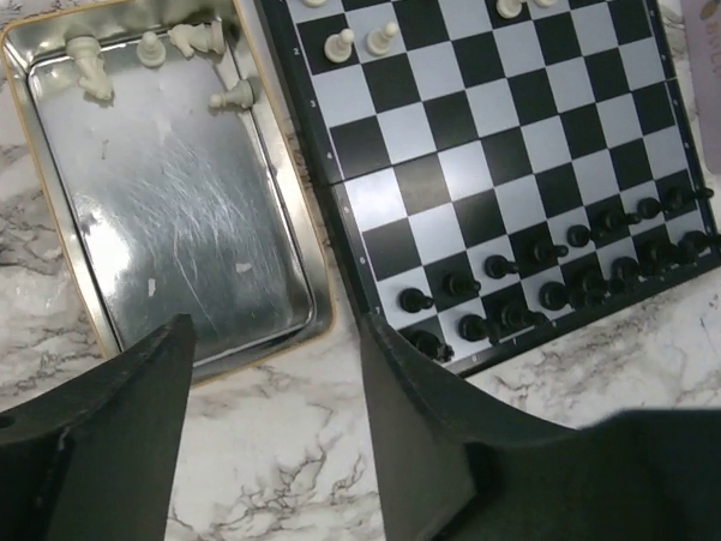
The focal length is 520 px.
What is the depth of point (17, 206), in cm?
28.3
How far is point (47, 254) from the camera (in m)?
0.286
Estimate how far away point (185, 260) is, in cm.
30.1
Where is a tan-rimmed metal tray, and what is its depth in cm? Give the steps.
Pixel: (174, 193)
Edge pixels: (110, 2), (233, 368)
Span in pixels = sqrt((233 - 110)^2 + (368 - 2)^2) = 386 px
Real span ≈ 20.9 cm
Depth = focal length * real span / span in pixels = 520 * 20.9 / 386 = 28.2 cm
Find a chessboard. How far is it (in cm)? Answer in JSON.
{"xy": [496, 138], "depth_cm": 33.4}
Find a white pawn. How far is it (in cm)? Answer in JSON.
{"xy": [379, 37], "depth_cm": 30.3}
